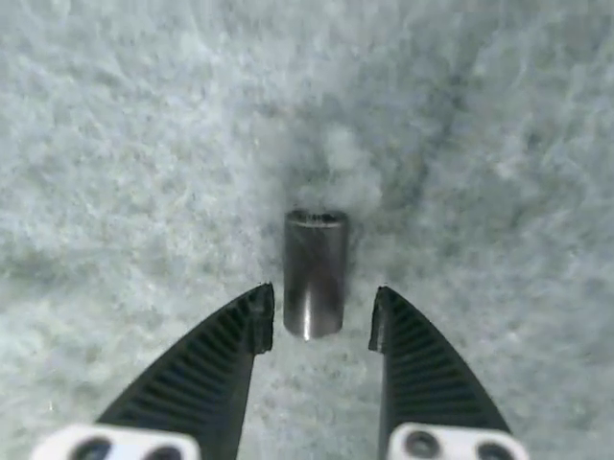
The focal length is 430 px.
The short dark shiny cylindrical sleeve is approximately 0.7 in in width.
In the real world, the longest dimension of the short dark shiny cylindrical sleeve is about 1.4 in.
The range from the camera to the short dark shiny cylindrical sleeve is 4.8 in.
